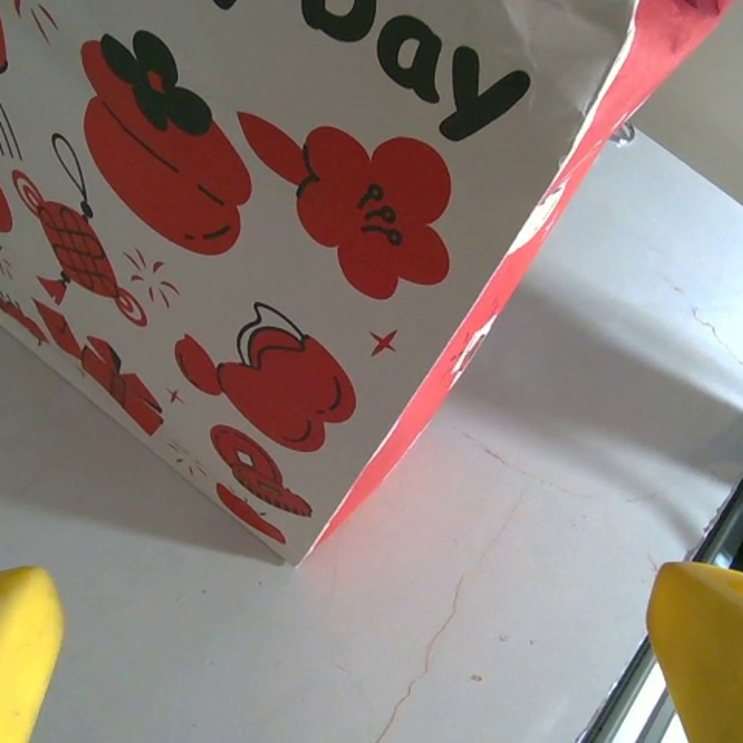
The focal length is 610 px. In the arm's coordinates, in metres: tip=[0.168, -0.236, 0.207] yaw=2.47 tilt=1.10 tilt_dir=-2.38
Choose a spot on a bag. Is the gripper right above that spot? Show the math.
Bag: at (254, 217)
Going straight down, the gripper lands at: (230, 732)
Error right in the image: about -0.022 m (as if seen from straight overhead; perspective puts the point's pixel right of the landing spot)
Error up in the image: about 0.095 m
Image right, in the arm's axes = (cos(yaw), sin(yaw)) = (cos(2.47), sin(2.47)) = (-0.783, 0.622)
Image up, in the arm's axes = (-sin(yaw), cos(yaw)) = (-0.622, -0.783)
Move = error right * image right + error up * image up = -0.022 * (-0.783, 0.622) + 0.095 * (-0.622, -0.783) = (-0.042, -0.088) m
Target = tip + move = (0.168, -0.236) + (-0.042, -0.088) = (0.126, -0.324) m
Length of the move = sqrt((-0.042)^2 + (-0.088)^2) = 0.098 m
Lined up (within 0.02 m)? 0.098 >= 0.02, so no
